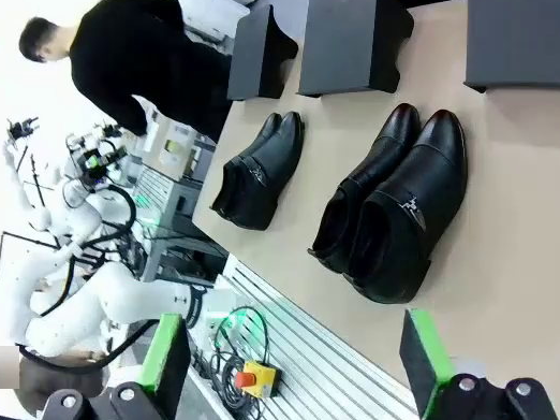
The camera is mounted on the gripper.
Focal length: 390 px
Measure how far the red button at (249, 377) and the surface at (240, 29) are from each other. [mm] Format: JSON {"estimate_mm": 926}
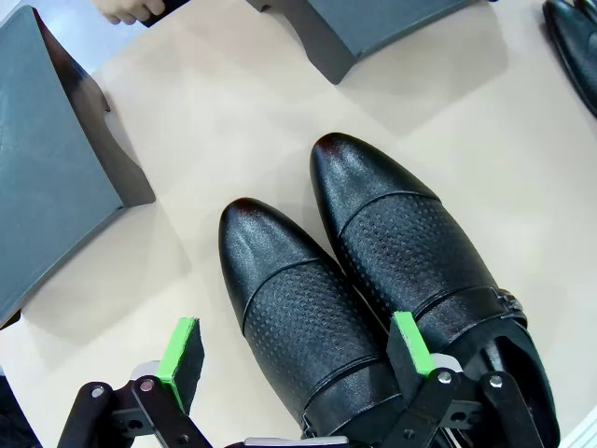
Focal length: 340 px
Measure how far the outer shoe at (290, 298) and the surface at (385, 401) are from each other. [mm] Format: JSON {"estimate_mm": 82}
